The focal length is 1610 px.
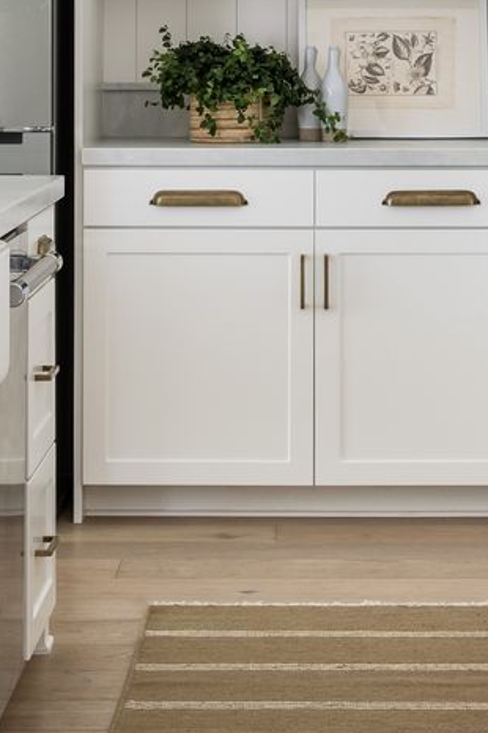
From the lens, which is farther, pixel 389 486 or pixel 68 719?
pixel 389 486

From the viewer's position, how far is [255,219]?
3.85 metres

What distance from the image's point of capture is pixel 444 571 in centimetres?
360

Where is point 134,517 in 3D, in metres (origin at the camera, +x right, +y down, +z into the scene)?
(-0.27, 0.37, 4.06)

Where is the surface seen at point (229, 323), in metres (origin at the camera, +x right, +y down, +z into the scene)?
(-0.04, -0.10, 3.88)

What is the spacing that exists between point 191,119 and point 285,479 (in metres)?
1.05

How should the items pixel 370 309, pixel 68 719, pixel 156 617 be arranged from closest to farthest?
pixel 68 719 < pixel 156 617 < pixel 370 309

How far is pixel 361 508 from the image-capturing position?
13.2 ft

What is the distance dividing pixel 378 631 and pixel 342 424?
2.66ft

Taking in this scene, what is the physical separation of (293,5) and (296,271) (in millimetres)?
908

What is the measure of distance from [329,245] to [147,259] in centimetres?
44

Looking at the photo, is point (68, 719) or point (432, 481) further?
point (432, 481)

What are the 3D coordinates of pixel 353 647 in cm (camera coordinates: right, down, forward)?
(21, 53, 311)

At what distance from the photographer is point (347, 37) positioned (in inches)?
170

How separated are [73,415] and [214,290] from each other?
0.46m

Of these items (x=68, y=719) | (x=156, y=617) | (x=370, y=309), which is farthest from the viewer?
(x=370, y=309)

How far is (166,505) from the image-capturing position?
159 inches

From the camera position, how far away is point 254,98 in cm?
402

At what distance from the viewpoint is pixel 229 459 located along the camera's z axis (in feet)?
12.9

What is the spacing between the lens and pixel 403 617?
3.28 metres

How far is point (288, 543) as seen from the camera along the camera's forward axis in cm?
385

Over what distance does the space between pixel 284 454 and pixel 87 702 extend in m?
1.19

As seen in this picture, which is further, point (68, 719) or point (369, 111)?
point (369, 111)
